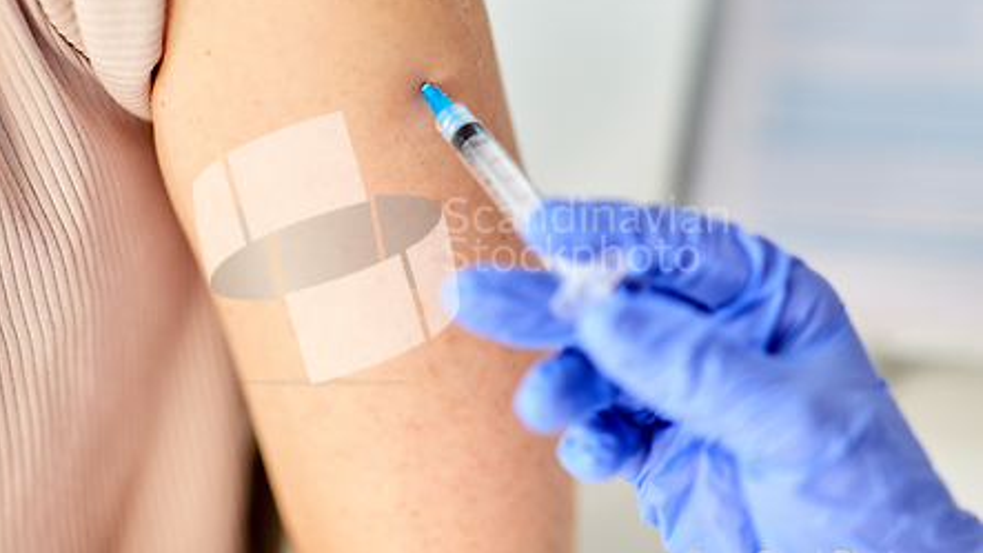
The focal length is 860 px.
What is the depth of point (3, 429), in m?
0.254
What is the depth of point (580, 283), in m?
0.213
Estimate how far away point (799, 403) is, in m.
0.210
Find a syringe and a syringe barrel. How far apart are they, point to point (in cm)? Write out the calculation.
Syringe: at (518, 200), depth: about 22.7 cm
Syringe barrel: at (489, 163), depth: about 23.0 cm
Gap across the image: about 1.3 cm
Depth gap = 23.0 - 22.7 = 0.3 cm
Straight-line distance = sqrt(gap across the image^2 + depth gap^2) = sqrt(1.3^2 + 0.3^2) = 1.3 cm
